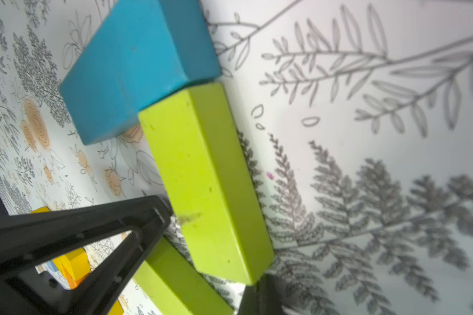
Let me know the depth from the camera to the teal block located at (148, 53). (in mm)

Around 68 millimetres.

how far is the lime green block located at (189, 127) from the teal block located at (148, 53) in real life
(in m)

About 0.023 metres.

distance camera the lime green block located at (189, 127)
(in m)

The lime green block located at (189, 127) sits about 0.068 metres away.

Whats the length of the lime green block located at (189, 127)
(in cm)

I'd put the lime green block located at (189, 127) at 5.8 centimetres.

